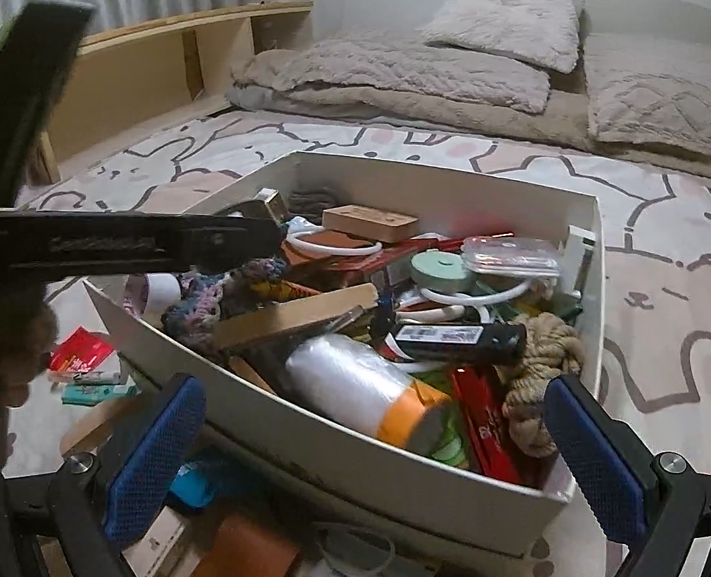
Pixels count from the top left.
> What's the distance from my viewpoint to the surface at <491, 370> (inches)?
Its depth is about 7.4 in.
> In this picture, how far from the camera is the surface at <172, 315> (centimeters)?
23.4 cm or so.
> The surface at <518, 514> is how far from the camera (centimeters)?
I'd estimate 11.9 cm.
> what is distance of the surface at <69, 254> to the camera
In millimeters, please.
The surface at <69, 254> sits about 95 mm away.
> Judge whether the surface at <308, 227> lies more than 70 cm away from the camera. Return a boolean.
False
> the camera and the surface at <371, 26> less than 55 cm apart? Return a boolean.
False
